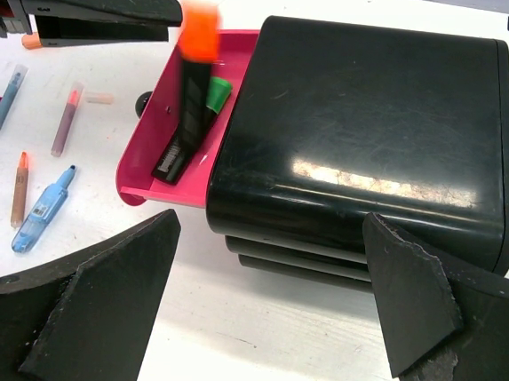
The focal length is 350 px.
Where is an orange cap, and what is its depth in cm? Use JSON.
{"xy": [198, 43], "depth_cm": 24.0}
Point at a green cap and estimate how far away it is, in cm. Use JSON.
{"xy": [219, 87], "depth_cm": 31.0}
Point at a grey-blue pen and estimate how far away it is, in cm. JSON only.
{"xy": [16, 79], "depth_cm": 51.7}
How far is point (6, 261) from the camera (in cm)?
40.3
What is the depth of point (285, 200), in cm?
22.1
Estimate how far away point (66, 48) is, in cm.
54.7
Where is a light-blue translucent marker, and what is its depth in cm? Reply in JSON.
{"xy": [54, 194], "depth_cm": 42.4}
